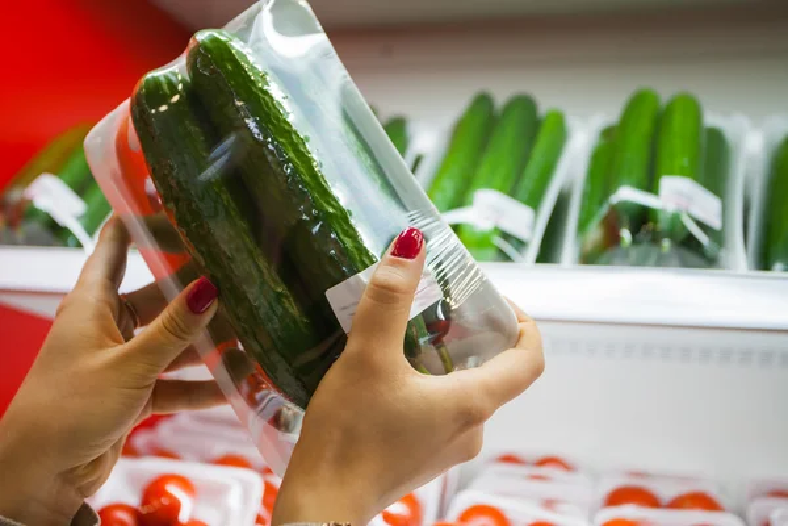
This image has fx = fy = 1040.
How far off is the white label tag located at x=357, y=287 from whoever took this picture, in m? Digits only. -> 0.468
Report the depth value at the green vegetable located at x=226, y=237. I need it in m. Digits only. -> 0.488
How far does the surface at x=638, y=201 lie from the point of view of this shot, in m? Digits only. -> 0.639
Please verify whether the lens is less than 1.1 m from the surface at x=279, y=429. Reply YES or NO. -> YES
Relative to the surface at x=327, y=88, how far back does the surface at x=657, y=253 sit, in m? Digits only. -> 0.102
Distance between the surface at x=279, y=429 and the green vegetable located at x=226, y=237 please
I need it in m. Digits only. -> 0.104
